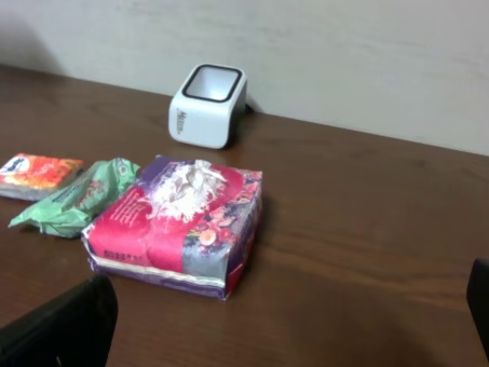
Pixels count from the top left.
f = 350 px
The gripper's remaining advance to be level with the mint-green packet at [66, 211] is 0.190 m.
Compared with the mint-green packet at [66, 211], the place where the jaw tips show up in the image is lower.
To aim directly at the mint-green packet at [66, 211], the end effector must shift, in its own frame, down.
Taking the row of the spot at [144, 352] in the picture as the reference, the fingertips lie above it.
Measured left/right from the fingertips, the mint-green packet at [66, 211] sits 0.192 m to the left.
